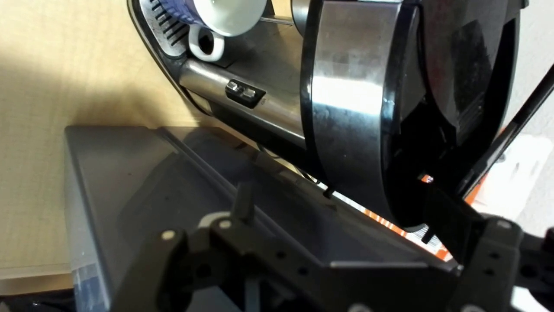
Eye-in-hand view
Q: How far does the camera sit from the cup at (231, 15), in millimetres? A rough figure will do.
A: 305 millimetres
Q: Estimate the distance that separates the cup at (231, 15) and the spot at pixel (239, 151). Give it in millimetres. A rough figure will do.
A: 138 millimetres
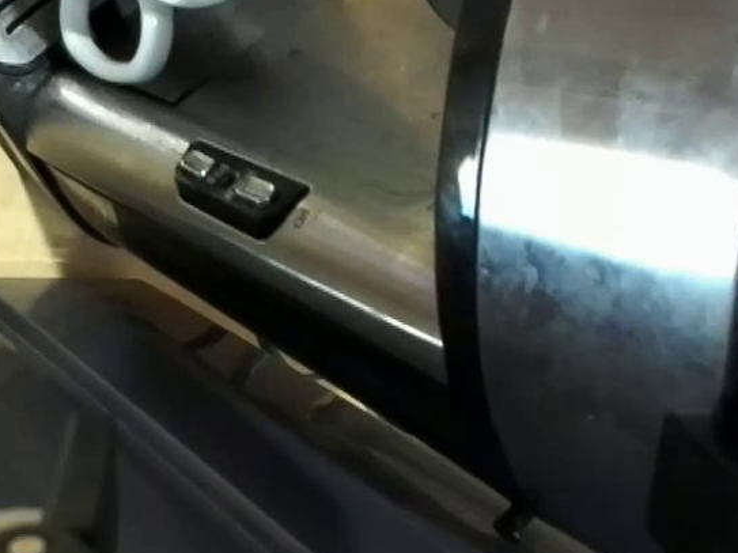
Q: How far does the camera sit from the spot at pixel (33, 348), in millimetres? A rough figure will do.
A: 319 millimetres
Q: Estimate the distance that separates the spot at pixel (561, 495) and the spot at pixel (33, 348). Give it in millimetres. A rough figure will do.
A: 185 millimetres
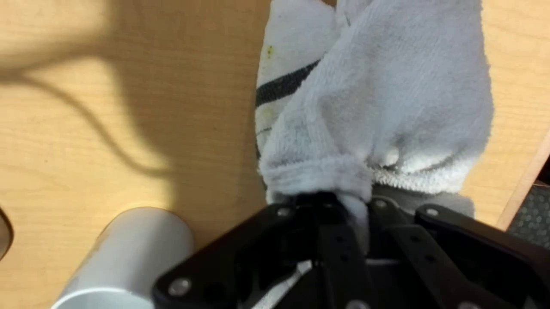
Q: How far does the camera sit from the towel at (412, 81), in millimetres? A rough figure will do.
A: 134 millimetres
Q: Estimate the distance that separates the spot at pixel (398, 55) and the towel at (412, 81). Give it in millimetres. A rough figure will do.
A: 13 millimetres
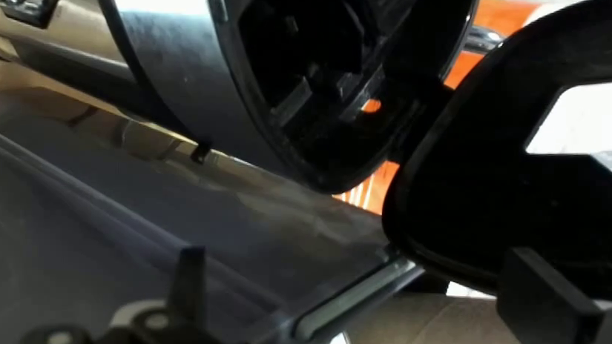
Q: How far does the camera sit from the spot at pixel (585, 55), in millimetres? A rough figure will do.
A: 200 millimetres
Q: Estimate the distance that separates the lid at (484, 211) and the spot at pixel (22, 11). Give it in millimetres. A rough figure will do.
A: 223 millimetres
